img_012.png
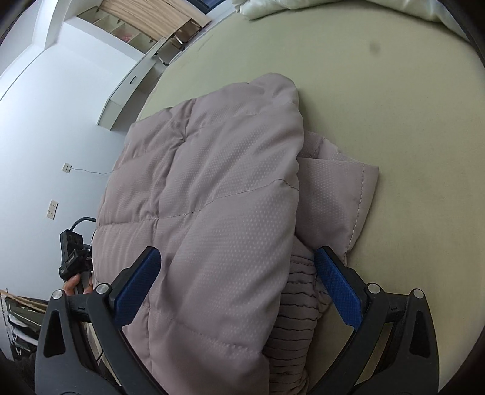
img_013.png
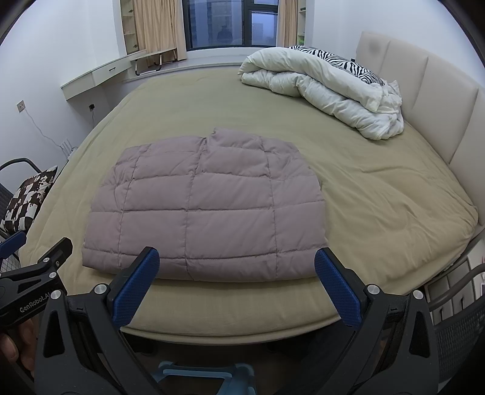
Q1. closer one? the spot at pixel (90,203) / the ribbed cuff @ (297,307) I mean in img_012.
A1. The ribbed cuff @ (297,307).

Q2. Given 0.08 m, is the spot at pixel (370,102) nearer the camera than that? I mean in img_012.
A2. No.

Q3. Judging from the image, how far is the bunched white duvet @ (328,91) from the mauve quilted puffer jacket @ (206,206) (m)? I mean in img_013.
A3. Around 0.921 m.

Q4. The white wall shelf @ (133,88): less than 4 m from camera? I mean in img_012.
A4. Yes.

